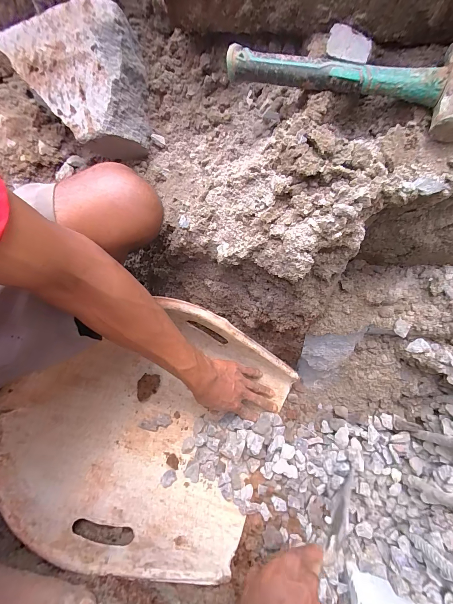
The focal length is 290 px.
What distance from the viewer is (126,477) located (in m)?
0.516

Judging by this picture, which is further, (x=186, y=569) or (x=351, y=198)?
(x=186, y=569)

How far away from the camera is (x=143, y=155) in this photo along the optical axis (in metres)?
0.501

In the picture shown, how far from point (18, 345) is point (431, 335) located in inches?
22.15

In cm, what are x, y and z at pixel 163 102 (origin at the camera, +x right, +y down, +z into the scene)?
(-10.6, -34.8, 49.6)

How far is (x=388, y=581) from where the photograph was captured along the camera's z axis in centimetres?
45.2

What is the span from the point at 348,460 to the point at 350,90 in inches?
22.46

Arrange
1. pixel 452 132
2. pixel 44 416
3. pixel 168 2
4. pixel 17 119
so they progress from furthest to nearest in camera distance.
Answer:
pixel 17 119 → pixel 44 416 → pixel 168 2 → pixel 452 132

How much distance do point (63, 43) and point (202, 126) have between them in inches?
8.82

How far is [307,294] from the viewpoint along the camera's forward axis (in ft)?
1.285

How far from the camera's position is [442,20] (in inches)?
11.79

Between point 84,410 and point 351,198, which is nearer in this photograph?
point 351,198

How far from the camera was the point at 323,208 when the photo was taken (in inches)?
12.34

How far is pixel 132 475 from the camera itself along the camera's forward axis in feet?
1.699

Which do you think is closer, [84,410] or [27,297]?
[27,297]

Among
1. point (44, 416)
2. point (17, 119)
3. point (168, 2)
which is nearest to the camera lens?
point (168, 2)

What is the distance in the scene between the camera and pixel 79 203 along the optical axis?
0.326m

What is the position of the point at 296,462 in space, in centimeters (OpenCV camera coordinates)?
(13.1, 29.0, 52.8)

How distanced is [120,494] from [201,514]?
0.137 metres

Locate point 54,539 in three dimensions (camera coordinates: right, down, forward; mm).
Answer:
(-222, 309, 406)

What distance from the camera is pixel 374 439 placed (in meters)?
0.509

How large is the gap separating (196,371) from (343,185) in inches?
12.39

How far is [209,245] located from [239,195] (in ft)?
0.268
